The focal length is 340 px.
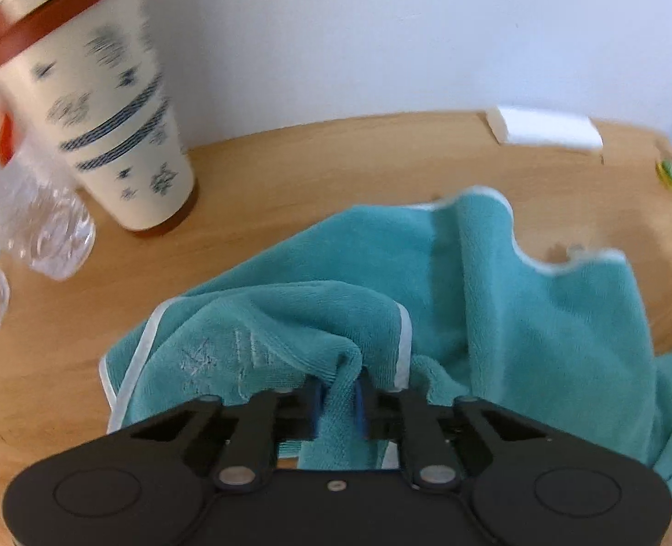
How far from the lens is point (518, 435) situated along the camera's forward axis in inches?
2.91

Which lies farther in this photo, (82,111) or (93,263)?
(93,263)

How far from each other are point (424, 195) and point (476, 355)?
0.367 ft

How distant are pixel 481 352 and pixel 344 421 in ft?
0.286

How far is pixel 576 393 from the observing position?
0.155 meters

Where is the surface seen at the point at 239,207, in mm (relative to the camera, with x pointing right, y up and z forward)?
(-64, 44, 222)

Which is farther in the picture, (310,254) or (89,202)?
(89,202)

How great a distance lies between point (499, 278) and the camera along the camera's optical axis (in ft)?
0.600

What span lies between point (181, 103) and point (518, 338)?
0.285 meters

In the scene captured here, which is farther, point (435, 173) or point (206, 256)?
point (435, 173)

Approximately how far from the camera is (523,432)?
0.074 m

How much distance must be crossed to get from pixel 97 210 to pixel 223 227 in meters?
0.118

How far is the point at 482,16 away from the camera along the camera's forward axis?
19.5cm

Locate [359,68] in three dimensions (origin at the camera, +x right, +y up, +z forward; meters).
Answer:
(0.018, 0.160, 0.238)

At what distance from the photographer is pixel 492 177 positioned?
236 mm

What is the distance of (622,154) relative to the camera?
0.261 metres

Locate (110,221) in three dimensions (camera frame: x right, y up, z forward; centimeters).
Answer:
(-16.9, 4.1, 21.9)

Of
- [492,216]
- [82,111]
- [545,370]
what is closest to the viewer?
[82,111]

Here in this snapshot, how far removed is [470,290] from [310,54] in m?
0.198

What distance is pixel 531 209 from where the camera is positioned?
0.733 feet

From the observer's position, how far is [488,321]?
174mm

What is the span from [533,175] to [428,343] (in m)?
0.172

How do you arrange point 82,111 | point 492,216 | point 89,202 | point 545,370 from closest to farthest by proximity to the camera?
1. point 82,111
2. point 545,370
3. point 492,216
4. point 89,202
